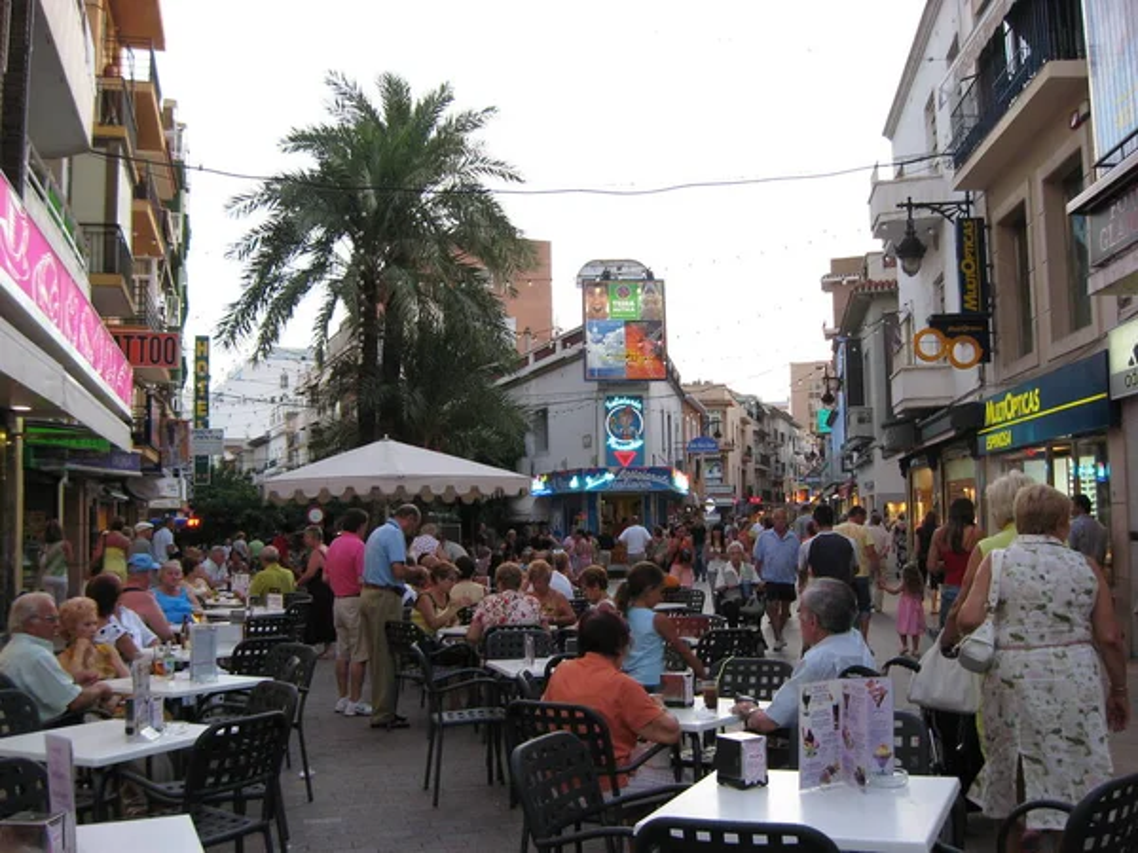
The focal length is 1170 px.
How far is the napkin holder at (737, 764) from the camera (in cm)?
401.2
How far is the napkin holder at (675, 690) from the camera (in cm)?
599.2
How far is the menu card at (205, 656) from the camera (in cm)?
723.2
